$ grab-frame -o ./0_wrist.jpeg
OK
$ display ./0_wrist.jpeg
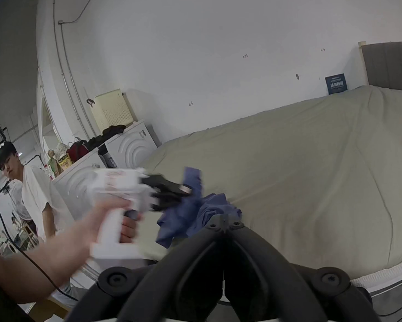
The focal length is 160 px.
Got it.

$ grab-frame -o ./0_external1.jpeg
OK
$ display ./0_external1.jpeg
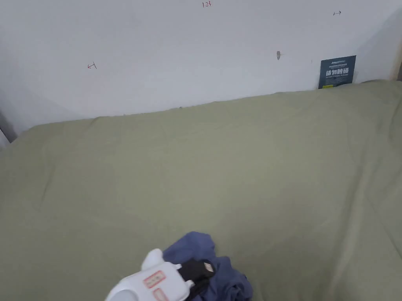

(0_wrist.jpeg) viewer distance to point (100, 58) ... 1.623m.
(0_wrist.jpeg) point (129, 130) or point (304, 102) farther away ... Point (129, 130).
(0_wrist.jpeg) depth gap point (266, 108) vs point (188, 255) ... 1.089m.
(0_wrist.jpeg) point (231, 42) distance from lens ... 0.986m.
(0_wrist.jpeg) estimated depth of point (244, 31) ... 0.892m.
